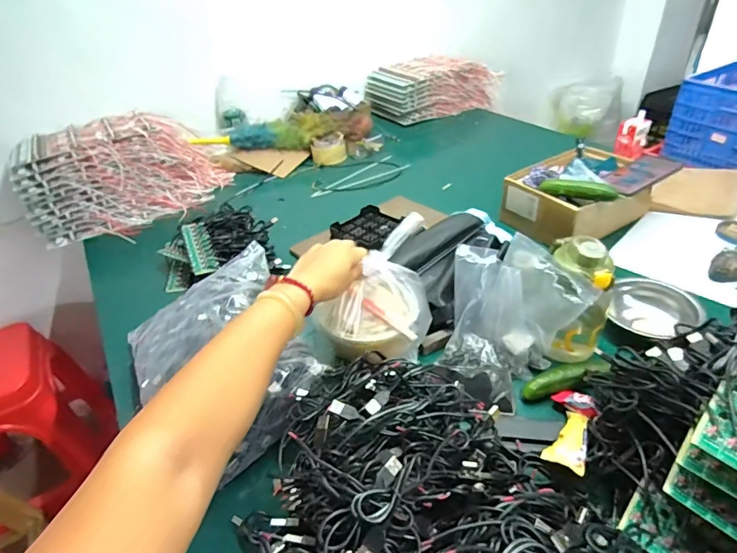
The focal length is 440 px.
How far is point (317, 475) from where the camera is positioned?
1.227 ft

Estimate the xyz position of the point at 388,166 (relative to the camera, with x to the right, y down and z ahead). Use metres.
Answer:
(0.053, -0.294, 1.162)

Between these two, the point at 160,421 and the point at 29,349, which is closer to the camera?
the point at 160,421

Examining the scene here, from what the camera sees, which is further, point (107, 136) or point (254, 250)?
point (107, 136)

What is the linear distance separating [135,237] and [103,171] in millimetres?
160

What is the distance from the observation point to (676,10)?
6.211 feet

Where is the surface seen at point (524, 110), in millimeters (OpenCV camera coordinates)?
(741, -784, 2062)

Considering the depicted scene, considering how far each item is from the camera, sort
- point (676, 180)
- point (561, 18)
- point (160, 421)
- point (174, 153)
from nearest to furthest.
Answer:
point (160, 421), point (676, 180), point (174, 153), point (561, 18)

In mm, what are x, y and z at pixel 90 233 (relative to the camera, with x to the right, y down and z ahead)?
(-635, -99, 994)

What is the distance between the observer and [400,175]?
111.4 centimetres

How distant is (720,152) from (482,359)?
1540mm

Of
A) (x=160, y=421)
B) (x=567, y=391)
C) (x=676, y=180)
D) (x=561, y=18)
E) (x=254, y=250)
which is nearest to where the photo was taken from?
(x=160, y=421)

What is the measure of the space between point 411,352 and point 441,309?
0.080 m

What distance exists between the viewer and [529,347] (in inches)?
23.17

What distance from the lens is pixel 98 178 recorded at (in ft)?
3.175

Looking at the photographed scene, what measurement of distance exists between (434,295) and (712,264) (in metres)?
0.475

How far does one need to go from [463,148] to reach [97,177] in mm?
931

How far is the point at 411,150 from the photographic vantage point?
1247 mm

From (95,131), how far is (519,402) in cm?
105.5

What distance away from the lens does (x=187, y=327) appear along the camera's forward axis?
572 millimetres

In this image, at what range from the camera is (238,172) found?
1.193 m

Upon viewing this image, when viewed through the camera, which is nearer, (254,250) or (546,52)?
(254,250)

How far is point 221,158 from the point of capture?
1.182 metres
